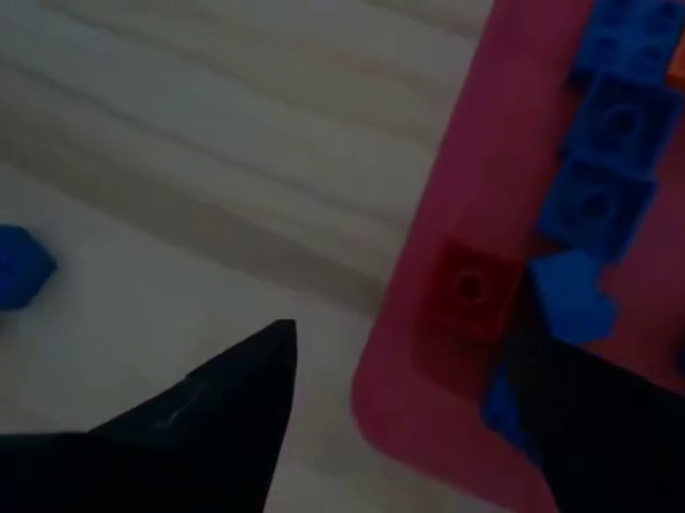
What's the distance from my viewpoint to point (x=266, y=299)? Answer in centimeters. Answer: 22.0 centimeters
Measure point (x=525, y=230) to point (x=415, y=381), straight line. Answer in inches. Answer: 3.2 inches
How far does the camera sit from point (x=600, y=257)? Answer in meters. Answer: 0.164 meters
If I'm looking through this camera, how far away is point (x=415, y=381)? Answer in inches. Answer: 8.0 inches
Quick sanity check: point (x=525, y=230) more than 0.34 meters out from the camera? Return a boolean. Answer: false
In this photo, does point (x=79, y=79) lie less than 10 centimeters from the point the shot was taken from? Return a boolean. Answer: false
